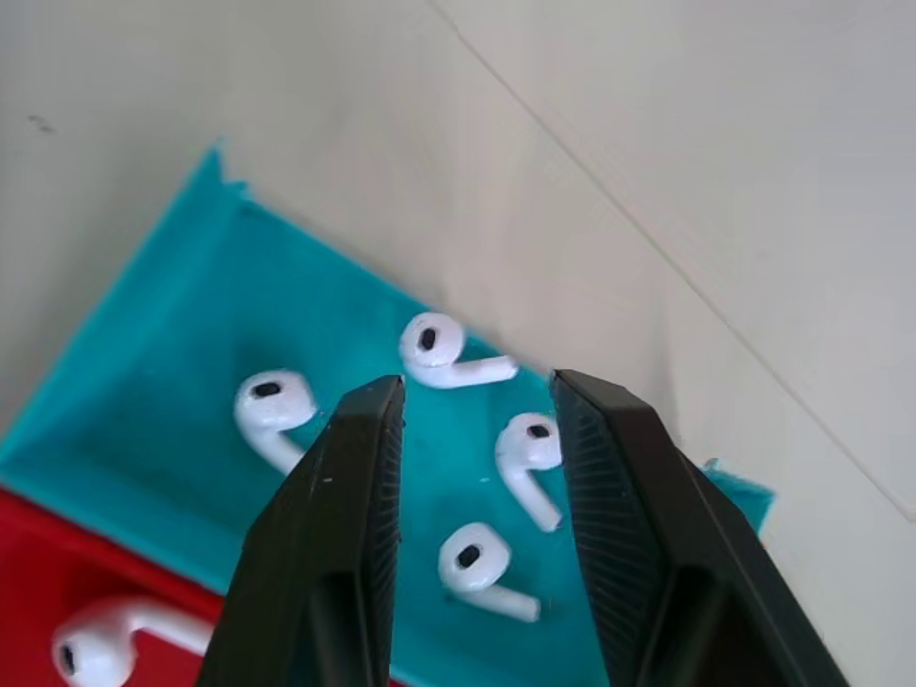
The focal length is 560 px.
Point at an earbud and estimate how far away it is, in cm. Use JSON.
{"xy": [475, 557], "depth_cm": 14.5}
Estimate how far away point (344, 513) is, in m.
0.062
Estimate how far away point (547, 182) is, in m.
0.169
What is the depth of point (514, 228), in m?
0.165
